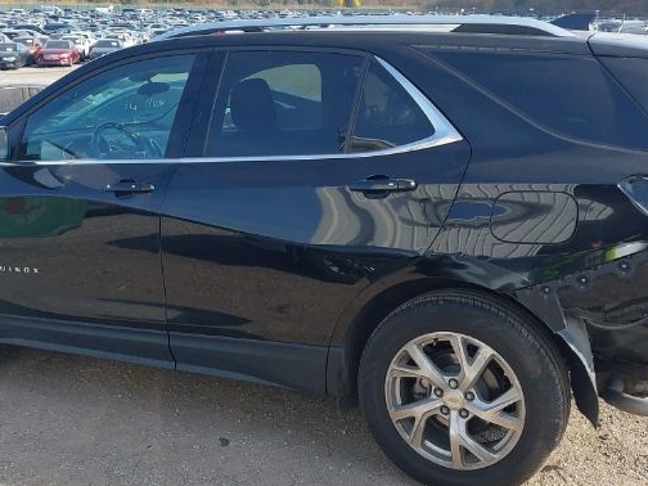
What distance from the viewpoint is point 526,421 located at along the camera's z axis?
3683 mm

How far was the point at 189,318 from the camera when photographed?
424cm

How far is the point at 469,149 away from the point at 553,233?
0.47 metres

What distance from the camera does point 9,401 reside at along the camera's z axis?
4.76 m

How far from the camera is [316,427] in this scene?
4.49 metres

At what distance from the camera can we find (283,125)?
4.13 meters

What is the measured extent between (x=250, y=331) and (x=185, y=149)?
891 mm

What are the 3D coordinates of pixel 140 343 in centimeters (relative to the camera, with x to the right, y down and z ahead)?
(-88, 48, 440)

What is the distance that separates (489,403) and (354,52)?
1.61 metres

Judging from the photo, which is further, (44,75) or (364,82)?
(44,75)

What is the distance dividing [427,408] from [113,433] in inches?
61.8

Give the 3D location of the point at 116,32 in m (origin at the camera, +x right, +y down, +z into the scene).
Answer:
(-12.97, -13.14, 56.84)

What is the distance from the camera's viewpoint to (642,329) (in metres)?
3.63

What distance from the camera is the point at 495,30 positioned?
3.96m

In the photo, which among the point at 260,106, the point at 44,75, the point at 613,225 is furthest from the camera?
the point at 44,75

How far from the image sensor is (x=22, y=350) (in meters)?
5.43

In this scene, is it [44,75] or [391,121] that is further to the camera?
[44,75]

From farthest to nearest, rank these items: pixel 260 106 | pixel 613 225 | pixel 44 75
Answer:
1. pixel 44 75
2. pixel 260 106
3. pixel 613 225

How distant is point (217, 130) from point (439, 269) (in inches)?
48.8

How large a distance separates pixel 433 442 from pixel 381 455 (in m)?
0.39

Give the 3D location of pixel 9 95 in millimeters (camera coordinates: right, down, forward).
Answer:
(-3859, -1808, 11135)

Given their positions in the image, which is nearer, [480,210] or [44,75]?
[480,210]

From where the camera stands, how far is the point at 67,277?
4488 millimetres
